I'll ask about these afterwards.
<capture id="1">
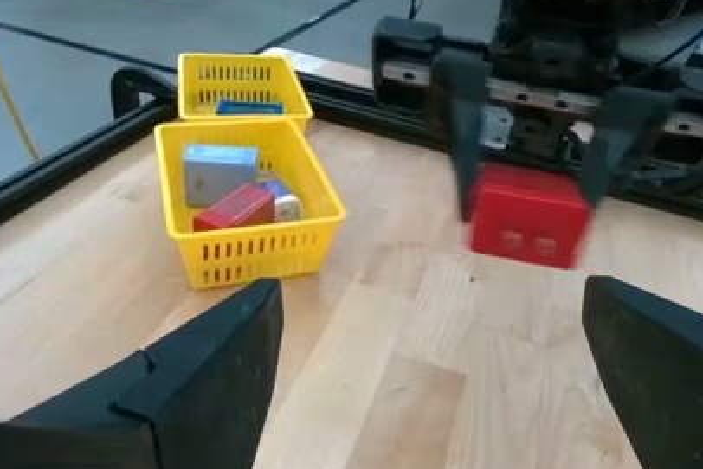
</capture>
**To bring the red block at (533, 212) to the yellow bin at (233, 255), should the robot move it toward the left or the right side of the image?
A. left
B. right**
A.

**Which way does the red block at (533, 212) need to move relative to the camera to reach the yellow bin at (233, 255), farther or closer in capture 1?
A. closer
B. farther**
B.

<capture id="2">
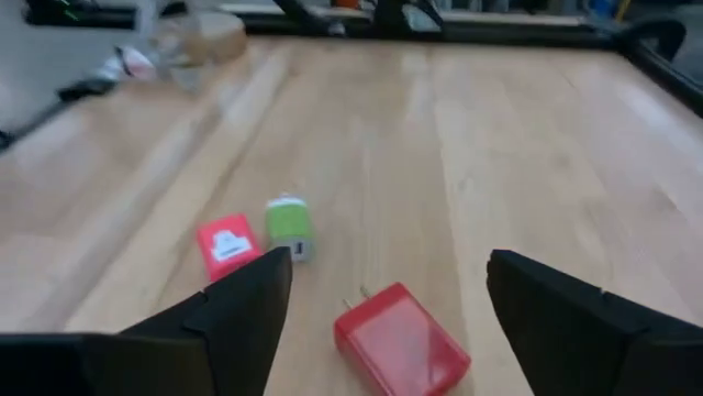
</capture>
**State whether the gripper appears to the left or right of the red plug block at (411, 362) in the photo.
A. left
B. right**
A.

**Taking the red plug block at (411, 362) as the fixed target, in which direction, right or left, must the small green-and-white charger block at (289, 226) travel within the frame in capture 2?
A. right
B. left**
A.

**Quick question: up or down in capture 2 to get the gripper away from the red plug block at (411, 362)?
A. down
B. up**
B.

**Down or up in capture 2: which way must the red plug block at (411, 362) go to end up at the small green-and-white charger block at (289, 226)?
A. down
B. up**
B.

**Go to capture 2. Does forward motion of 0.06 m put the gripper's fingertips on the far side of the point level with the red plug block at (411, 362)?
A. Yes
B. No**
A.

